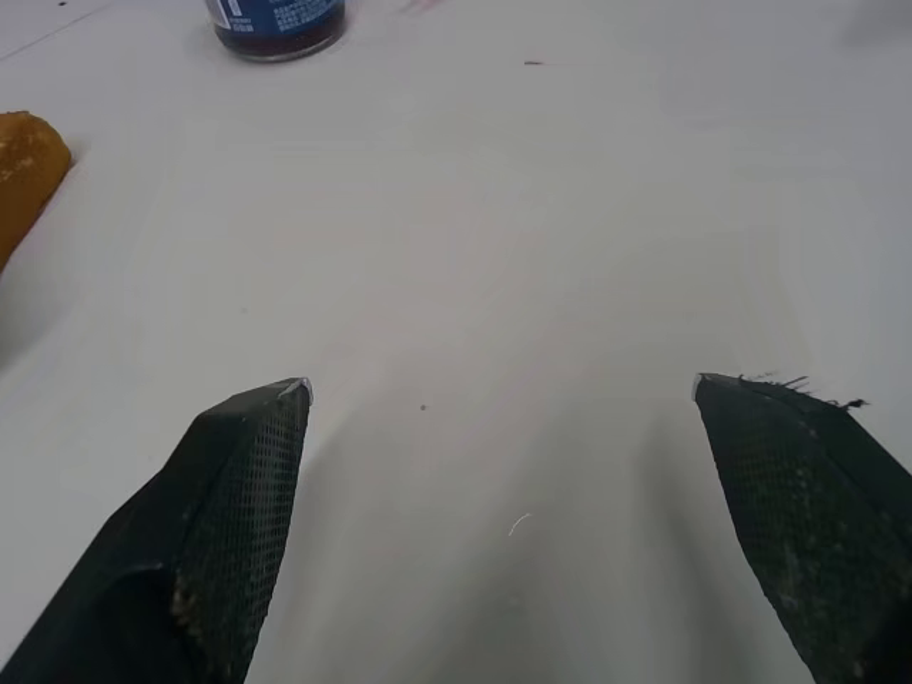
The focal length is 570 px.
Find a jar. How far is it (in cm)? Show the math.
Position in the image: (261, 29)
Edges: (215, 30), (342, 30)
Size in the image = 342 − 215 = 127 px
Physical size ≈ 5.1 cm
Distance from the camera = focal length × physical size ÷ size in the image = 570 × 5.1 ÷ 127 = 22.9 cm
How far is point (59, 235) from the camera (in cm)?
18.6
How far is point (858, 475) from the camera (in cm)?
6.4
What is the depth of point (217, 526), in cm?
6.5
